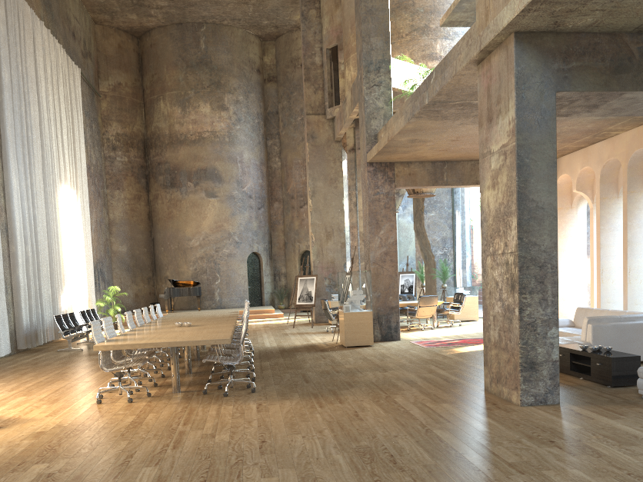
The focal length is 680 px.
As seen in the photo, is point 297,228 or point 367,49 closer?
point 367,49

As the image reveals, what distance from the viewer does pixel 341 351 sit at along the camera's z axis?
42.5 ft

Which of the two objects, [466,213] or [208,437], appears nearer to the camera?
[208,437]

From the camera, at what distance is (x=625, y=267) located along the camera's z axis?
12333 millimetres

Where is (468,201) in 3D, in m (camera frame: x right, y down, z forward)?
(7.17, -1.91, 33.24)

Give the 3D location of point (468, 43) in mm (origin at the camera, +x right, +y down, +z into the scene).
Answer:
(1841, -2446, 8844)

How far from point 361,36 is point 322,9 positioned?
7480mm

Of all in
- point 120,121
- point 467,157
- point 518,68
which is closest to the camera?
point 518,68

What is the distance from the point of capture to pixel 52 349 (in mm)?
16172

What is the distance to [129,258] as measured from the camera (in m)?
27.9

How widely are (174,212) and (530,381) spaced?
2259 cm

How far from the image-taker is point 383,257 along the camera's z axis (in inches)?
578

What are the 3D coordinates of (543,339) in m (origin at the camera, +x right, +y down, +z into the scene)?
(2.35, 1.03, 7.01)

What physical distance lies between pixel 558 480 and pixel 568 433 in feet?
4.51

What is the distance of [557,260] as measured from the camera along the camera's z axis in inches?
279

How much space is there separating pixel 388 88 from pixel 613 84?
800cm

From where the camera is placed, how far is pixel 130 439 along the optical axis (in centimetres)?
626

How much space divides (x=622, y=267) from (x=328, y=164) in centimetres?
1064

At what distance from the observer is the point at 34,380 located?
425 inches

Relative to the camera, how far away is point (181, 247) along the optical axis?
91.1 ft

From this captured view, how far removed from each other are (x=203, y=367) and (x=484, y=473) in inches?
298

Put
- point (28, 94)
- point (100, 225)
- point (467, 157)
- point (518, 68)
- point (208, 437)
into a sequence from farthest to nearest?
point (100, 225) > point (28, 94) > point (467, 157) > point (518, 68) > point (208, 437)
